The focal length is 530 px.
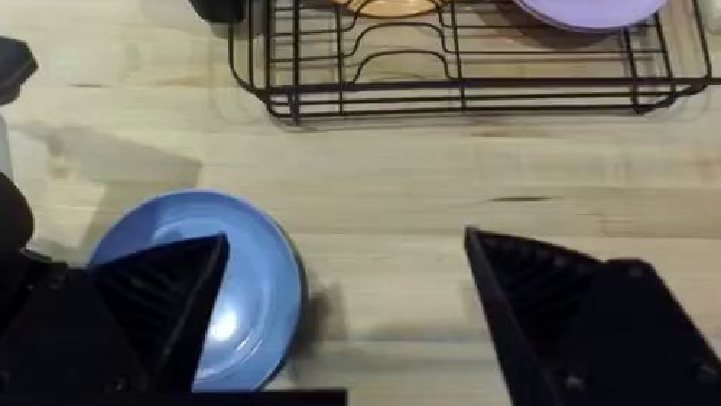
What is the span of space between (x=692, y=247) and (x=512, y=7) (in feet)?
0.897

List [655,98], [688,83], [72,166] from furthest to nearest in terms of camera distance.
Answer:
[655,98] → [72,166] → [688,83]

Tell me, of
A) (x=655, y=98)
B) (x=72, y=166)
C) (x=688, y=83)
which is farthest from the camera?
(x=655, y=98)

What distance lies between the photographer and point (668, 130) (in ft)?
1.627

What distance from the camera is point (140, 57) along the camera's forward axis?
1.613 ft

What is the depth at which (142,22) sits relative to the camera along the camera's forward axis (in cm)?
50.1

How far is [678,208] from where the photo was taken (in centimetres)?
47.8

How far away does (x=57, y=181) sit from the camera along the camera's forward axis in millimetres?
458

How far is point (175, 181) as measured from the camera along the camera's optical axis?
1.518 ft

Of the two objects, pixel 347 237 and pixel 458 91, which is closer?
pixel 347 237

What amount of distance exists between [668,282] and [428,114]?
0.250 metres

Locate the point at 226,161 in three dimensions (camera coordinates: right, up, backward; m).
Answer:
(-0.121, 0.038, -0.469)

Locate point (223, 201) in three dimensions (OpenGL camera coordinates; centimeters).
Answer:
(-11.5, 0.1, -43.9)

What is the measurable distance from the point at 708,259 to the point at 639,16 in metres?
0.218

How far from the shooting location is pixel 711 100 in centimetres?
50.6

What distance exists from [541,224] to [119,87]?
0.403 meters

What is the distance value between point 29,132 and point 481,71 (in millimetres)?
421

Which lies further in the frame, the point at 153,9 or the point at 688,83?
the point at 153,9

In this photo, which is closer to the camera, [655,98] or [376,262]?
[376,262]

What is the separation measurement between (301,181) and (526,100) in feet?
0.729

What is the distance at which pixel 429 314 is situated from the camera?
1.458 ft

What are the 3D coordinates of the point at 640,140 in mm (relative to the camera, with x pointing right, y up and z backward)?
(255, 57, -492)

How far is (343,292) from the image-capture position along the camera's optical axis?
1.461 feet
